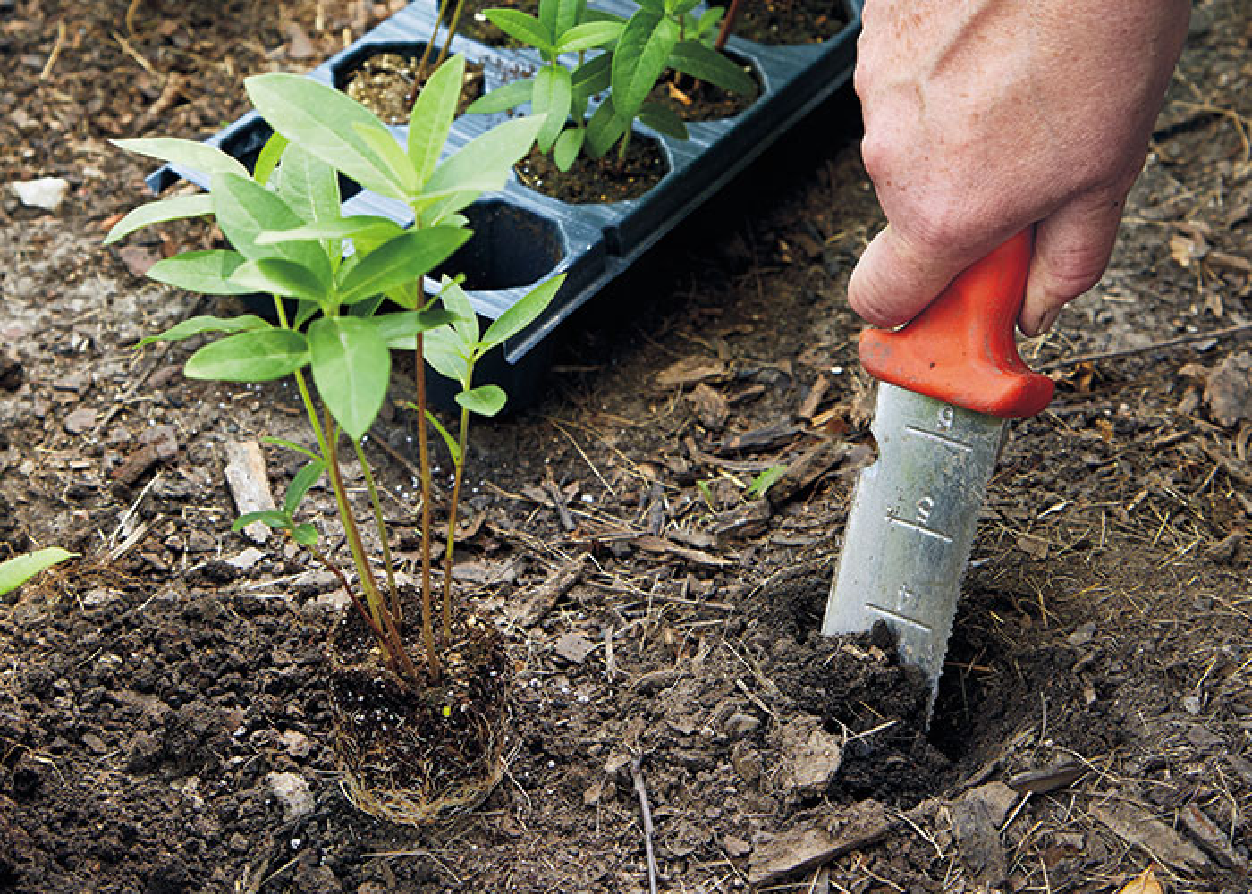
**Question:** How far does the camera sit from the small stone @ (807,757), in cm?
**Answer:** Around 51.6 cm.

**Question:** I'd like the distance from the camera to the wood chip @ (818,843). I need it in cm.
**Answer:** Depth: 50.2 cm.

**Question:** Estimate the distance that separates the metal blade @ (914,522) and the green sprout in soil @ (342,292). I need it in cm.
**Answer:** About 19.2 cm apart.

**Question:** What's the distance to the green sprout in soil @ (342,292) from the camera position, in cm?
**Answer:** Roughly 42.6 cm from the viewpoint.

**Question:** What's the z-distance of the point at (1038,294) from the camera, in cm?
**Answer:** Looks like 49.6 cm.

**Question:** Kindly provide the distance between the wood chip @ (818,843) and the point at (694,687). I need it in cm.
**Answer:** It's about 6.4 cm.

